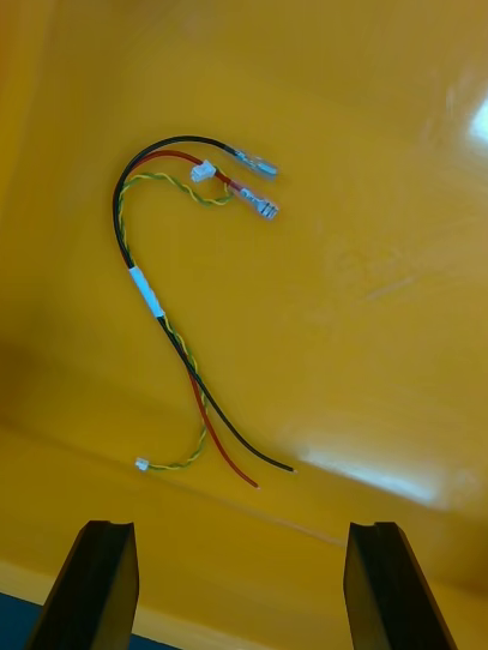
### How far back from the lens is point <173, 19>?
16.5cm

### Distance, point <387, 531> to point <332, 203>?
12.7cm

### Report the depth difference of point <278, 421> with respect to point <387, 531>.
12.5cm

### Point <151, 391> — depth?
22.0cm

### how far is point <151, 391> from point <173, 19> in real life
15.2cm

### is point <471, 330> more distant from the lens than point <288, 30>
yes

